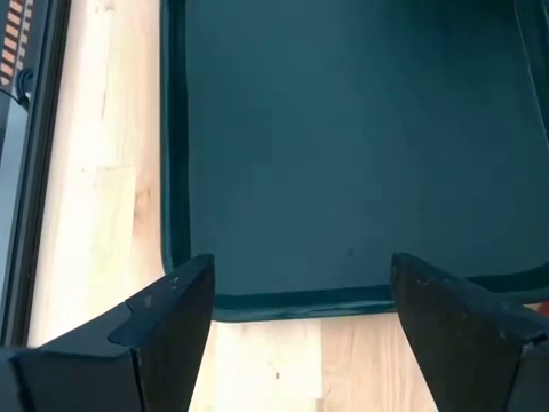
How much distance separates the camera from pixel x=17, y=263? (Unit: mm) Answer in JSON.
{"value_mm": 378}

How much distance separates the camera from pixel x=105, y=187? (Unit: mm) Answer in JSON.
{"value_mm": 391}

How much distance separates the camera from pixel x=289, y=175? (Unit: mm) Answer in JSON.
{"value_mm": 344}

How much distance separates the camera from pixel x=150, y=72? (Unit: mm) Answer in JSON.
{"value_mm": 407}

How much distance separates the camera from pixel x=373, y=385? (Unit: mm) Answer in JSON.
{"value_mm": 292}

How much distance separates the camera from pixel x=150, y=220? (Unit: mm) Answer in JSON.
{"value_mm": 370}

